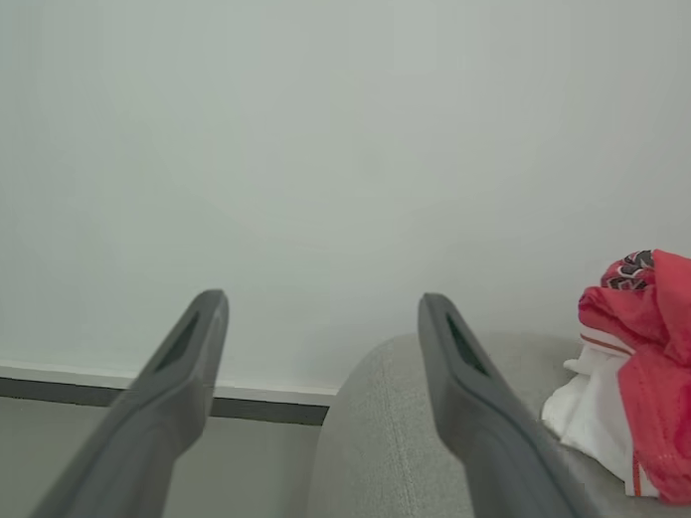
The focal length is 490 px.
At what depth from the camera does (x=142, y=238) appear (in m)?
0.64

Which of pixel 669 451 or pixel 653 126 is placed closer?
pixel 669 451

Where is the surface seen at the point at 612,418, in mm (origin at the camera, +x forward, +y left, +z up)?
(300, -166, -99)

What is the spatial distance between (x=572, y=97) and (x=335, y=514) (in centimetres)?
53.2

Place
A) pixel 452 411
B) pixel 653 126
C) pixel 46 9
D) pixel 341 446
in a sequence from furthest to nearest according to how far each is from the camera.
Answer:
pixel 653 126
pixel 46 9
pixel 341 446
pixel 452 411

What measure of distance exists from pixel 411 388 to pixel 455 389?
0.31 metres

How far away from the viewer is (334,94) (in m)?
0.58

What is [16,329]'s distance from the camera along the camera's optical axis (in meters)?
0.68

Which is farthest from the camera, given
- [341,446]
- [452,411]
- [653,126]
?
[653,126]

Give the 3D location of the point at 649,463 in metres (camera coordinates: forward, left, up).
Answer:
(0.247, -0.157, -0.106)

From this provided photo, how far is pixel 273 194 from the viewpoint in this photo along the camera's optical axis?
2.042ft

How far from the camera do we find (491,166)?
622mm

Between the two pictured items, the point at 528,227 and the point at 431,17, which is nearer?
the point at 431,17

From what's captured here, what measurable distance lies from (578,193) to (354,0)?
36.9cm

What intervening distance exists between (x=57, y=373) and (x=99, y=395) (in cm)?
7.0

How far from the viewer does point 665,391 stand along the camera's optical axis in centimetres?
27.2

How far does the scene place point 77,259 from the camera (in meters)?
0.64

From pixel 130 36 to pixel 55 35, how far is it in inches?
3.37

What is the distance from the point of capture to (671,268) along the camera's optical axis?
0.918ft

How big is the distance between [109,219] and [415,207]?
15.68 inches

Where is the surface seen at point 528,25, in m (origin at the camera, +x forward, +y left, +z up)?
(0.558, -0.206, 0.264)

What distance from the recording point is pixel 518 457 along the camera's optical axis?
0.221ft
